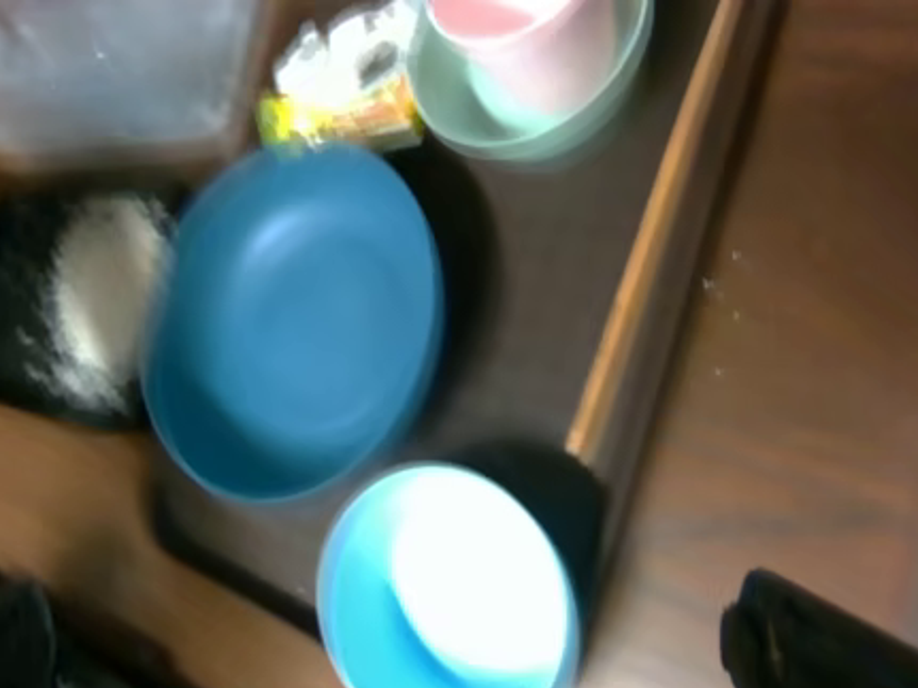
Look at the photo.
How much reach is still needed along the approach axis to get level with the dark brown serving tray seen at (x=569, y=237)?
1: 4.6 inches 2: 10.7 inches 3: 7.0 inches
2
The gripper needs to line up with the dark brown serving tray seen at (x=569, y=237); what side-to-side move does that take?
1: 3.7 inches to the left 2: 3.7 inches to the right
2
